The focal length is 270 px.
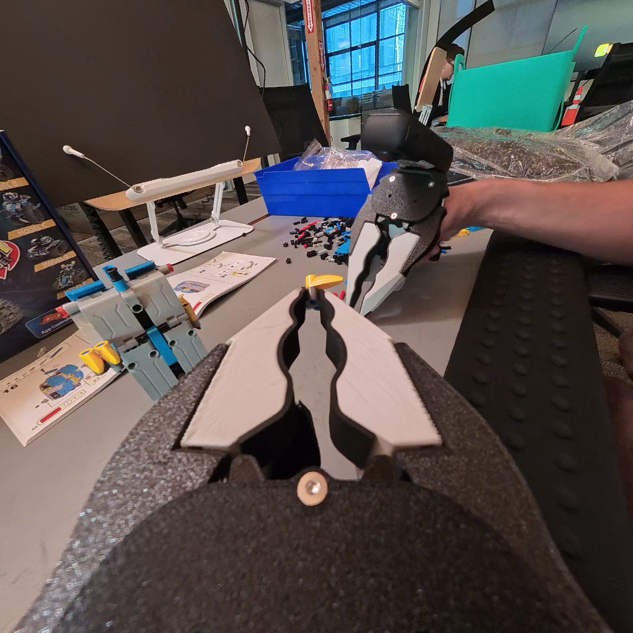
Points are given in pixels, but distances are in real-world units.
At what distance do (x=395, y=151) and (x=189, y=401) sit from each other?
229 mm

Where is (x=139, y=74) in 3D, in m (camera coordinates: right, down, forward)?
(-0.280, -0.382, 0.419)

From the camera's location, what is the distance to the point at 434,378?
8.1cm

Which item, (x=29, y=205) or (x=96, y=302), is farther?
(x=29, y=205)

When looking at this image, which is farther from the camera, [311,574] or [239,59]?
[239,59]

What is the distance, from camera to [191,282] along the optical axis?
16.25 inches

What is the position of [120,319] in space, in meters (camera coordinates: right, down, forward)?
(-0.139, 0.002, 0.189)

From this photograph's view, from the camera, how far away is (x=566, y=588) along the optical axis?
0.04 meters

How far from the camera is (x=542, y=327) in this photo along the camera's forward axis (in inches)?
9.25

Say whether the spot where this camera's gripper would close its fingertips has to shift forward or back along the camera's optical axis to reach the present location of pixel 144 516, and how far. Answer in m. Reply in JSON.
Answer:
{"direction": "back", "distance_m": 0.102}

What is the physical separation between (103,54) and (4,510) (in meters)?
0.57

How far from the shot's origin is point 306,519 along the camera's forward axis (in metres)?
0.05

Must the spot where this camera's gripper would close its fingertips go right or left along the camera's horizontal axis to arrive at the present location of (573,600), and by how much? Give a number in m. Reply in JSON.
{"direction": "right", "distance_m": 0.041}

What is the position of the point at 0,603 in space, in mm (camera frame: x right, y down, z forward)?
(-177, 161, 149)

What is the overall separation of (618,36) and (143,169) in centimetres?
662.1

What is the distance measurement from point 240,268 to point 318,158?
403 mm

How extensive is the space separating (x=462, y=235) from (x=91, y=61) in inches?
24.48

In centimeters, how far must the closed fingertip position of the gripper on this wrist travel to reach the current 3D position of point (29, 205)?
39.0

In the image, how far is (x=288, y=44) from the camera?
480.0 centimetres

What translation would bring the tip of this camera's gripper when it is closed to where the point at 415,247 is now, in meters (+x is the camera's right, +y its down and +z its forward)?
(0.098, -0.055, 0.111)

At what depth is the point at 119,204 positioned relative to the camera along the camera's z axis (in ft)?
1.36

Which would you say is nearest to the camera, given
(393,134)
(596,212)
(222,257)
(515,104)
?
(393,134)

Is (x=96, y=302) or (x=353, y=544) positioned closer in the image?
(x=353, y=544)

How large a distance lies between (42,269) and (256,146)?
0.43 meters

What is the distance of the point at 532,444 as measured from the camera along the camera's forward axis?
16.1 cm

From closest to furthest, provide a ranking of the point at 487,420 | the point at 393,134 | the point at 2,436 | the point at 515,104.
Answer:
the point at 487,420 → the point at 393,134 → the point at 2,436 → the point at 515,104

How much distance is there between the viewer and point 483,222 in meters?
0.32
